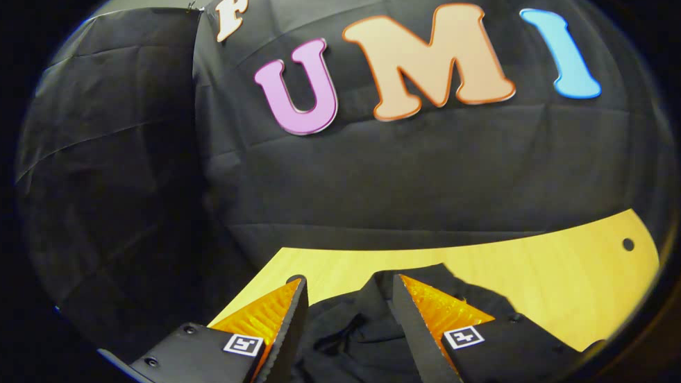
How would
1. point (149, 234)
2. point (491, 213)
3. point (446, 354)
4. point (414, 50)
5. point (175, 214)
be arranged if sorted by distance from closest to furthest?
point (446, 354) < point (414, 50) < point (491, 213) < point (149, 234) < point (175, 214)

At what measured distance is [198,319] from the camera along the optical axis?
0.614m

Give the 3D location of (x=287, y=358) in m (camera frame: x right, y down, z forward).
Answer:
(-0.024, 0.083, 0.073)

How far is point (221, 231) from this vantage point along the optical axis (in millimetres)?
881

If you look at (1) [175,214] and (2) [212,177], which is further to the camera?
(2) [212,177]

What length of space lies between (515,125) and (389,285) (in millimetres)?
480

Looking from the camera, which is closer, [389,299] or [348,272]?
[389,299]

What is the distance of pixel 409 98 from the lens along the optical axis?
471mm

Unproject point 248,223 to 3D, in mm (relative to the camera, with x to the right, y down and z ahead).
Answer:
(-375, 142, 877)

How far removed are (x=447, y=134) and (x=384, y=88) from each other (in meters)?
0.190

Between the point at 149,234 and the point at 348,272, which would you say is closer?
the point at 348,272

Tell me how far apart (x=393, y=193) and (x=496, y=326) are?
0.532 metres

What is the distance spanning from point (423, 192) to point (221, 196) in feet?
2.636

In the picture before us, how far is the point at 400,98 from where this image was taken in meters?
0.480

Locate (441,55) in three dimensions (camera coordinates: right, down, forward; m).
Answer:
(0.221, -0.349, 0.390)

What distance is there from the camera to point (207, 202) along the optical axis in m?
0.857

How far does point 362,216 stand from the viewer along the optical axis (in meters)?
0.649

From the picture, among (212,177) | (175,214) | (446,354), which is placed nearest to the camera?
(446,354)

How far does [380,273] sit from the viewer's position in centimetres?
42.0

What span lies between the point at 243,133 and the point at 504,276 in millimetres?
858

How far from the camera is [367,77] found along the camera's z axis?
0.490m

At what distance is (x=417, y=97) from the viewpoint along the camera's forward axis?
464mm

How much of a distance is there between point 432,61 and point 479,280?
522mm
